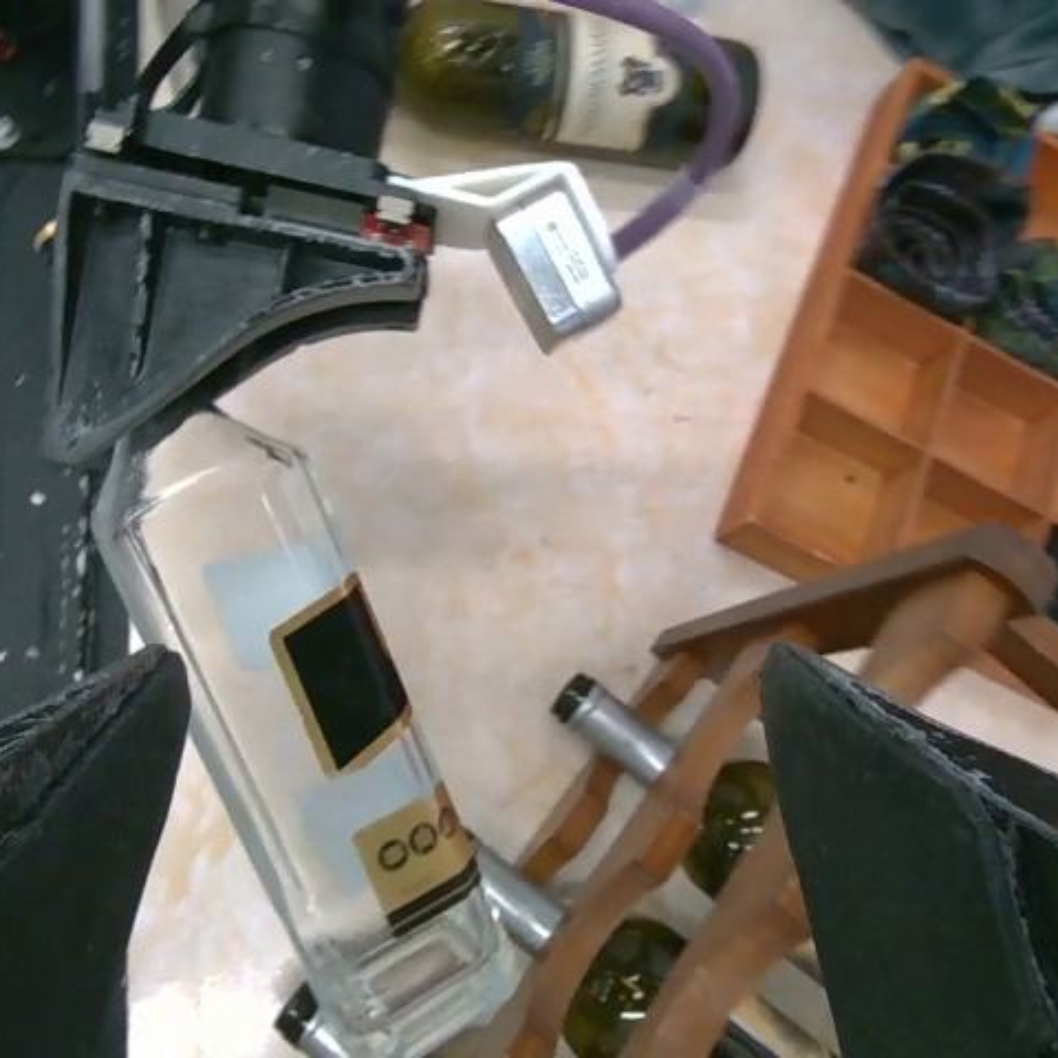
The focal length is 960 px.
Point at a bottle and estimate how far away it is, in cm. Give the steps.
Location: (210, 527)
Endpoints: (209, 775), (402, 687)
Span in pixels = sqrt((402 - 209)^2 + (775 - 687)^2) = 212 px
Real span ≈ 6.3 cm
Distance = focal length * real span / span in pixels = 960 * 6.3 / 212 = 28.5 cm
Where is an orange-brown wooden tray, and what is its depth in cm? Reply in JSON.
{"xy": [918, 439], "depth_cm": 56.9}
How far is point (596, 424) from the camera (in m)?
0.56
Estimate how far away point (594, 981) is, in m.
0.45
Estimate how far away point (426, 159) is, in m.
0.57
